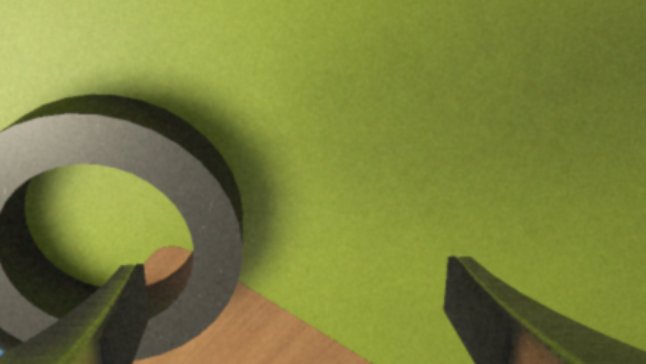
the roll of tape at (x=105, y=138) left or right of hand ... Left
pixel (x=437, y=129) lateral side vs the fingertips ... Right
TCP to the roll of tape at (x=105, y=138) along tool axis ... 48 millimetres
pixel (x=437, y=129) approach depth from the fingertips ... 77 millimetres
